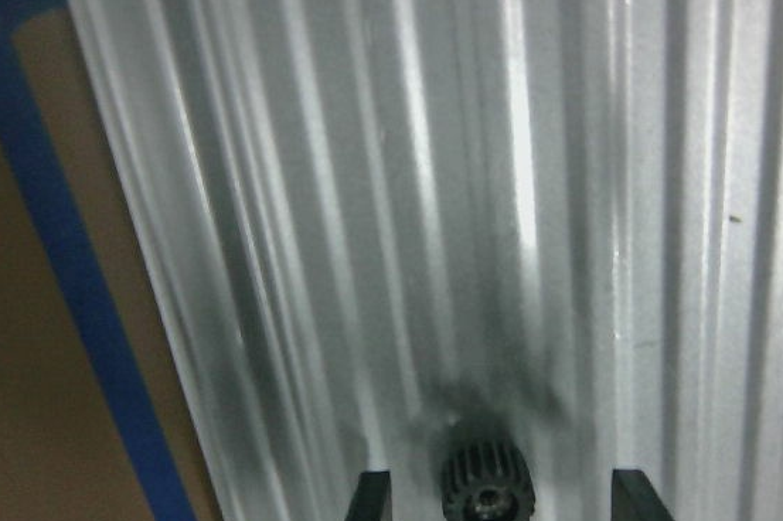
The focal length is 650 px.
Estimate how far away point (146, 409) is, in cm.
14.9
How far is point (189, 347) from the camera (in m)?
0.14
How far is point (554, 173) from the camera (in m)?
0.13
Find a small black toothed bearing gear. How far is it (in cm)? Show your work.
Location: (487, 489)
Edge pixels: (442, 498), (531, 485)
Apparent span = √((531 − 442)² + (498 − 485)²) = 90 px
True span ≈ 2.1 cm
Distance = focal length × true span ÷ apparent span = 650 × 2.1 ÷ 90 = 15.2 cm
